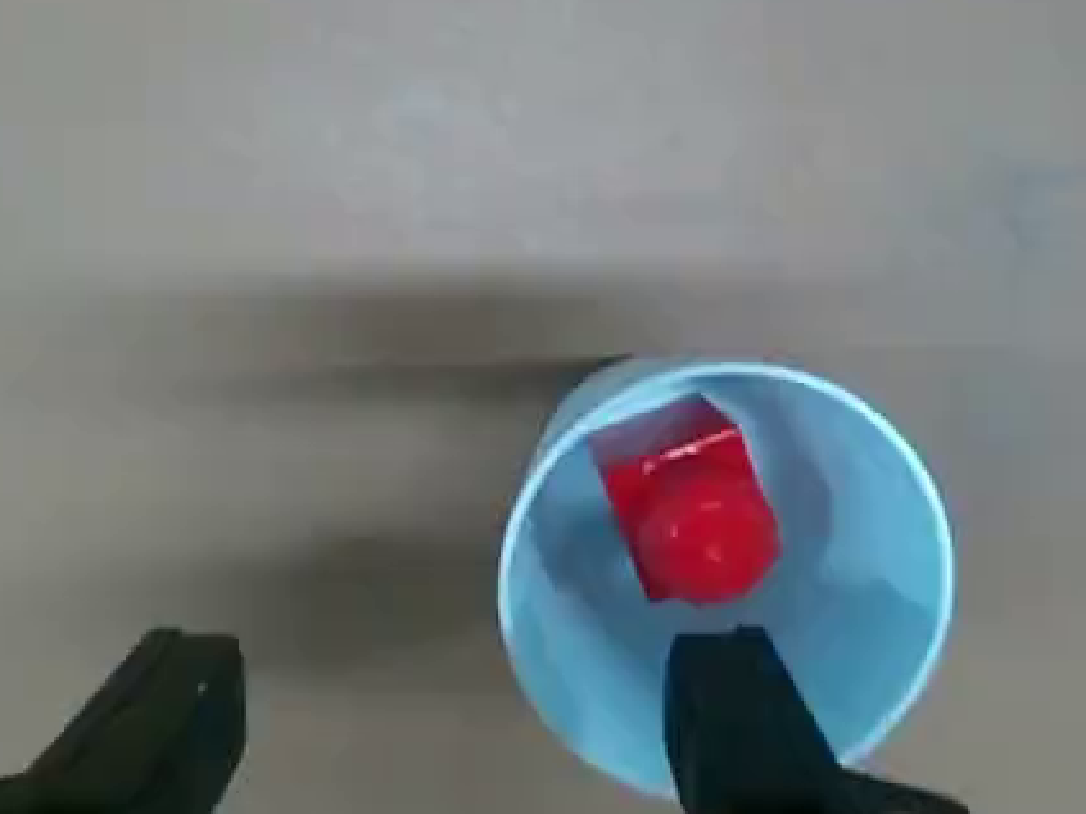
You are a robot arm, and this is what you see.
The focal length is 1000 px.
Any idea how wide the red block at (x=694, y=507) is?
30 mm

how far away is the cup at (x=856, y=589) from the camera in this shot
190 mm

